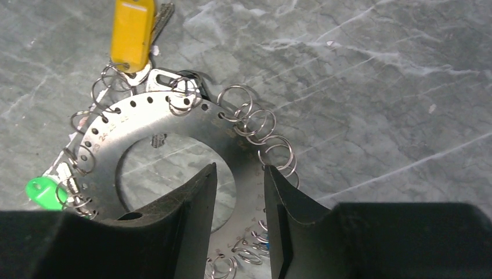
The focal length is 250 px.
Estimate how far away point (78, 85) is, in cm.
16.0
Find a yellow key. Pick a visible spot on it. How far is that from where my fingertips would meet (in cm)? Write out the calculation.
Where the fingertips would meet: pixel (240, 170), depth ≈ 14.9 cm
Yellow key: pixel (129, 11), depth ≈ 14.0 cm
Ahead = object depth − fingertip depth = 14.0 − 14.9 = -0.9 cm
Right of the fingertips ≈ -6.3 cm
Down from the fingertips ≈ -9.0 cm
Distance = √(ahead² + right² + down²) = √((-0.9)² + (-6.3)² + (-9.0)²) = 11.0 cm
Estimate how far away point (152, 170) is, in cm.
17.8
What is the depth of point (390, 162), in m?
0.172
